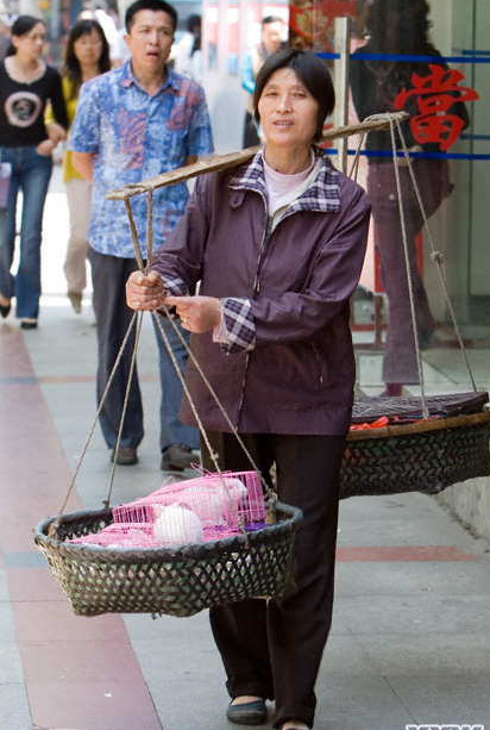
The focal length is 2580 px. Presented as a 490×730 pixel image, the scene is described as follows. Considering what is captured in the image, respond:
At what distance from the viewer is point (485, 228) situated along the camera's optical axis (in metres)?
12.4

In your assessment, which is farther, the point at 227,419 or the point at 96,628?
the point at 96,628

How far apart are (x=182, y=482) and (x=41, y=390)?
299 inches

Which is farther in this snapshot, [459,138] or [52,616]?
[459,138]

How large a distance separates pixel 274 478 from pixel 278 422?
383 mm

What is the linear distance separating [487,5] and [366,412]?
14.4ft

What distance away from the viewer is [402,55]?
1175 centimetres

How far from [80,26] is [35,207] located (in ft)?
4.39

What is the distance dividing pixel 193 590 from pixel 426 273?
22.4 feet

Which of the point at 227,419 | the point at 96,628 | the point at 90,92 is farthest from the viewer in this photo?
the point at 90,92

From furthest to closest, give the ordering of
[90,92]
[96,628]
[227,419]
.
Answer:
[90,92] → [96,628] → [227,419]

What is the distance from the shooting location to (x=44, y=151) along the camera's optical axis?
1670 centimetres

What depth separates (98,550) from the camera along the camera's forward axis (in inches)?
224

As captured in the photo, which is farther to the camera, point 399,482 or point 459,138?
point 459,138

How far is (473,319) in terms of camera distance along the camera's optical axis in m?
12.8

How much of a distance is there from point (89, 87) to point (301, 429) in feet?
15.6

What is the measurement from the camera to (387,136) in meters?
11.9

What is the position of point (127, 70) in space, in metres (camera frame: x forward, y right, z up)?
(10.86, -0.49, 1.24)

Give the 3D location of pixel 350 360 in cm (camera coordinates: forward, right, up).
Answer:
(652, 27, 1)

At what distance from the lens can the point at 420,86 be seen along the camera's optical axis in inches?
464

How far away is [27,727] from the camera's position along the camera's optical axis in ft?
22.3

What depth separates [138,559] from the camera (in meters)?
5.63

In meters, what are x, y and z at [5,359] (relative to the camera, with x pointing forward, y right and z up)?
(15.56, -1.45, 0.04)
